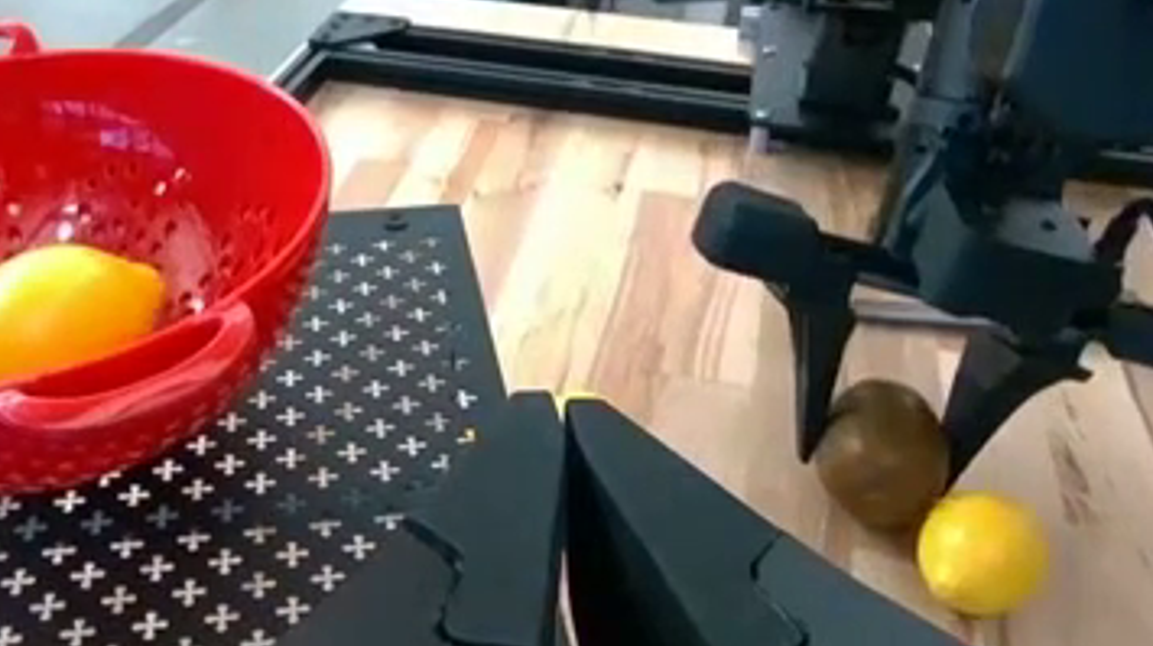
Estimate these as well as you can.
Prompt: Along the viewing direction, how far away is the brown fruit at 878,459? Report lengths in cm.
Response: Approximately 41.9 cm

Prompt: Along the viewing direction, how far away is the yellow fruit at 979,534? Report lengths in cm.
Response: Approximately 38.9 cm

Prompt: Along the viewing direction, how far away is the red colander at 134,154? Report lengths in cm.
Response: Approximately 31.8 cm

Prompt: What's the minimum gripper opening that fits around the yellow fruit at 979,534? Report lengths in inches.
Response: Approximately 2.0 in

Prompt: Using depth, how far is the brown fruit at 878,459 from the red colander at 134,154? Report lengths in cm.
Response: Approximately 30.3 cm

